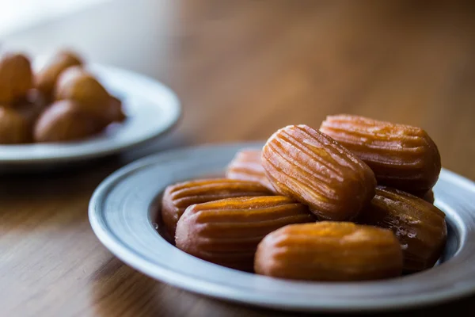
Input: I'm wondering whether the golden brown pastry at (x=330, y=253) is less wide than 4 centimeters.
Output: yep
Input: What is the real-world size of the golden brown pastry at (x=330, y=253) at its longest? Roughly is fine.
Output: 6 centimeters
